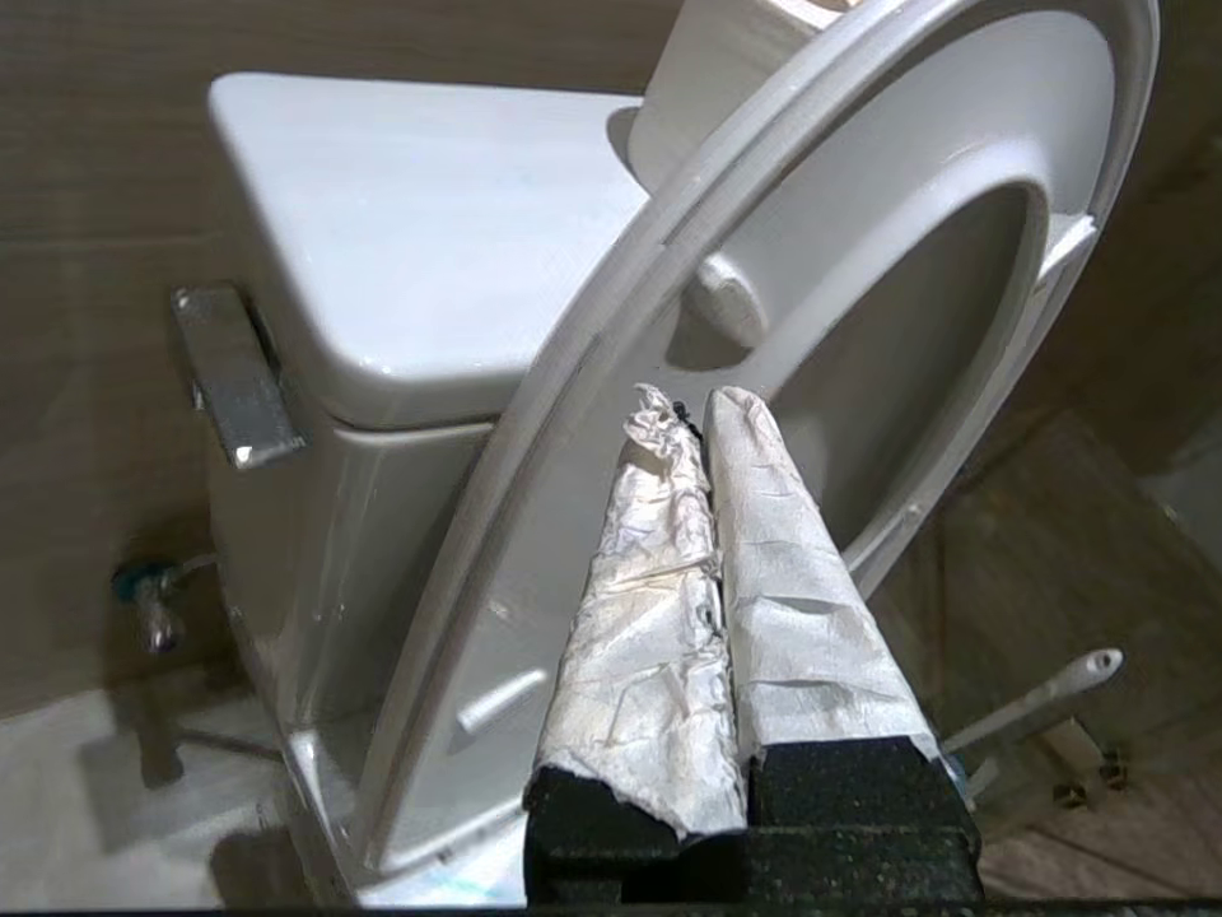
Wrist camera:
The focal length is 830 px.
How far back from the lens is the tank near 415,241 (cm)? Approximately 29.9 cm
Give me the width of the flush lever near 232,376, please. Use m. Approximately 0.027 m
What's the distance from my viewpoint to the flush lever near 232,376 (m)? Approximately 0.294 m
